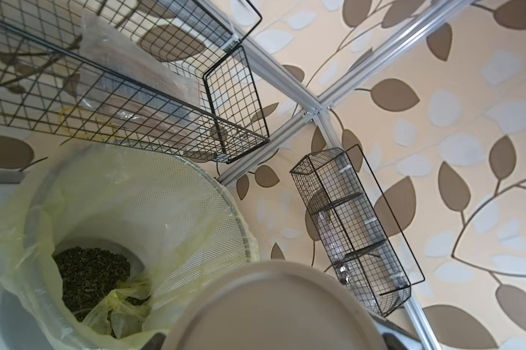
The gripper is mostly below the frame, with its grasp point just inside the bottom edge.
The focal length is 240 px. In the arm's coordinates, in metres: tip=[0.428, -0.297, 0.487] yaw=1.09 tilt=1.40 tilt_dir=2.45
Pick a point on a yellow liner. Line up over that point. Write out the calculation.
Yellow liner: pixel (38, 201)
Where the gripper would land: (274, 346)
Offset right in the picture ~ -0.102 m
Offset up in the picture ~ 0.120 m
Picture right, in the arm's axes = (cos(yaw), sin(yaw)) = (cos(1.09), sin(1.09)) = (0.462, 0.887)
Picture up, in the arm's axes = (-sin(yaw), cos(yaw)) = (-0.887, 0.462)
Move = offset right * picture right + offset up * picture up = -0.102 * (0.462, 0.887) + 0.120 * (-0.887, 0.462) = (-0.154, -0.035) m
Target = tip + move = (0.428, -0.297) + (-0.154, -0.035) = (0.274, -0.332) m
Distance to move = sqrt((-0.154)**2 + (-0.035)**2) = 0.158 m
Lined up before the move (within 0.02 m)? 0.158 >= 0.02, so no
